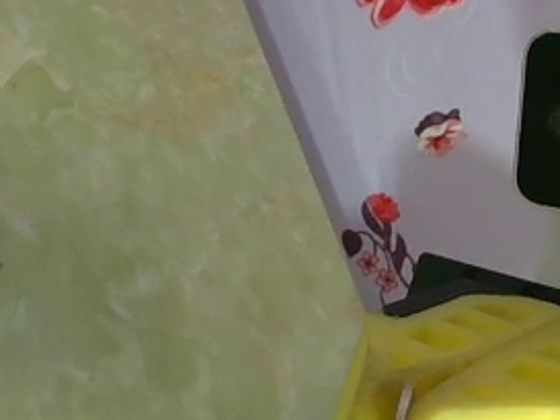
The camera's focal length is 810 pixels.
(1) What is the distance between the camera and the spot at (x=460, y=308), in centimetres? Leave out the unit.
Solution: 15.3
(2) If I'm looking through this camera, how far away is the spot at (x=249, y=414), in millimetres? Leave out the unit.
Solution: 450
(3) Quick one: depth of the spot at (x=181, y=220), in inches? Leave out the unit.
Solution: 18.4
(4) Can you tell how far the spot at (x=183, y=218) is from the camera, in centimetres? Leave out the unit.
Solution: 47.0
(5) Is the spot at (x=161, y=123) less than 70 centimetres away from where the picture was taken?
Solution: yep
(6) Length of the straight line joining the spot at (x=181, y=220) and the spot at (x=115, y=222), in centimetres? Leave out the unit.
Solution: 5.8
